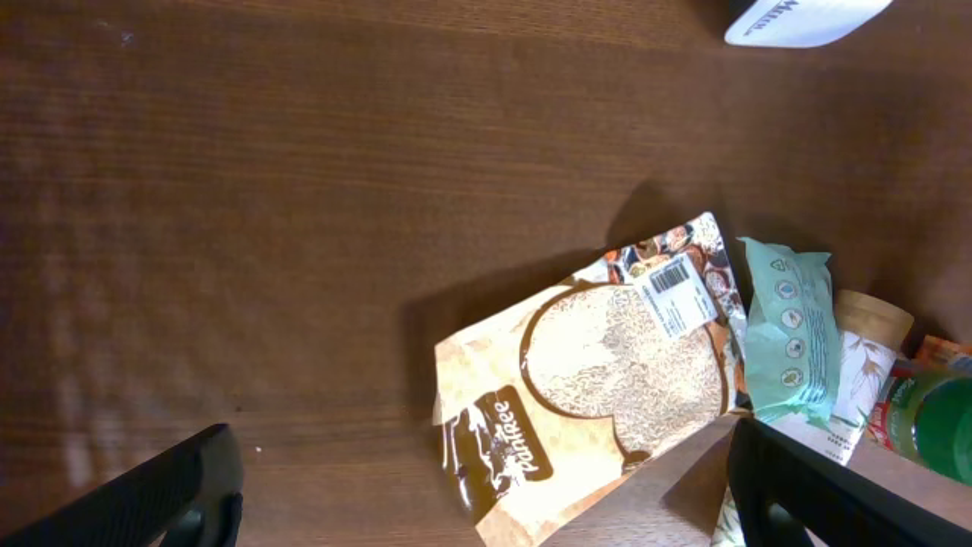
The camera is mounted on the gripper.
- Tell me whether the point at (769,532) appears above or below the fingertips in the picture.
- The point at (769,532) appears below the fingertips in the picture.
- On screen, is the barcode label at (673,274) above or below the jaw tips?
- In the 2D image, the barcode label at (673,274) is above the jaw tips.
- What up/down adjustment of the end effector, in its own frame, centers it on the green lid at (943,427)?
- It's 14.5 centimeters down in the gripper's frame.
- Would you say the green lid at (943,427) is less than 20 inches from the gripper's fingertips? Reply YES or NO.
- YES
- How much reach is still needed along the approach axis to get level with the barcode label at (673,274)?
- Still 22.8 centimeters.
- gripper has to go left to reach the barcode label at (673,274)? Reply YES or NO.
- NO
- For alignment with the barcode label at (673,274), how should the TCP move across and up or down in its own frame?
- It's 12.5 centimeters right and 7.4 centimeters down.
